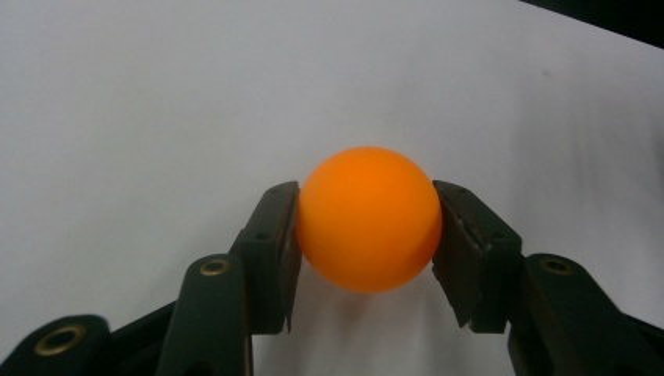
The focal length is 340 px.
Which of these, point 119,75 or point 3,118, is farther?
point 119,75

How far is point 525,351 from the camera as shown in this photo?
0.066m

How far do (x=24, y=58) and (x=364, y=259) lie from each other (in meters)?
0.190

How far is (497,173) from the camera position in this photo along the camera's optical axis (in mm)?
159

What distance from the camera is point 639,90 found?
21.3 centimetres

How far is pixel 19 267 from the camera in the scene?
109 millimetres

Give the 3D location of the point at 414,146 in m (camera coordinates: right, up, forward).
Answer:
(0.039, 0.020, 0.162)

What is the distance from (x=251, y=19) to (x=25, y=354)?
196 mm

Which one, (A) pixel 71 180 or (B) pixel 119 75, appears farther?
(B) pixel 119 75

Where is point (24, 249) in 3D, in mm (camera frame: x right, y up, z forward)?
(-102, -20, 112)

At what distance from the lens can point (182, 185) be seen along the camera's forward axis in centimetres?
13.4

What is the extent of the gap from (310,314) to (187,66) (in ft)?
0.446

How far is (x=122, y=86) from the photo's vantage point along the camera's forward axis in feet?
0.517

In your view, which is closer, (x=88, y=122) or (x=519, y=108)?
(x=88, y=122)

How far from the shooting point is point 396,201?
7.1 cm

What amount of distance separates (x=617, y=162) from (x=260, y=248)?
196mm

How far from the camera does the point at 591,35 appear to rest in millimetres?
244

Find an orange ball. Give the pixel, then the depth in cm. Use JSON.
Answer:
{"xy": [368, 218], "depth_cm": 7.0}
